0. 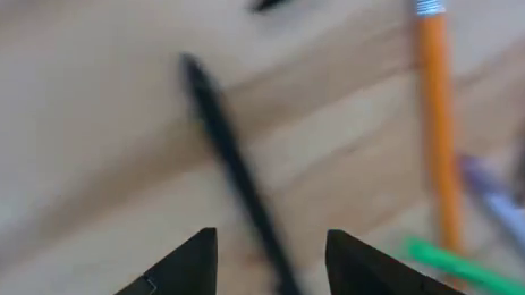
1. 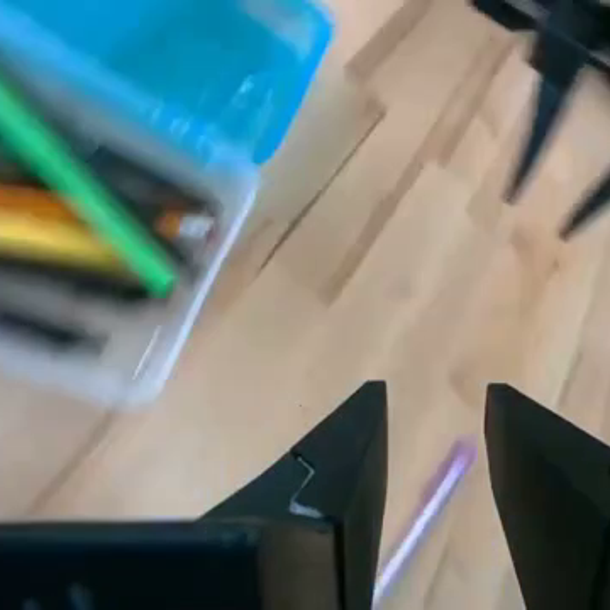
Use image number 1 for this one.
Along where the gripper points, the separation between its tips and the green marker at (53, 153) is 15.4 cm.
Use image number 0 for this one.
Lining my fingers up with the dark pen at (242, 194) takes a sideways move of 0.9 cm to the left.
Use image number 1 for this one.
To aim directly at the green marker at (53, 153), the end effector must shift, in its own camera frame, up.
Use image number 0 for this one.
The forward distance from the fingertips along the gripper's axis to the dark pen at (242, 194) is 4.2 cm.
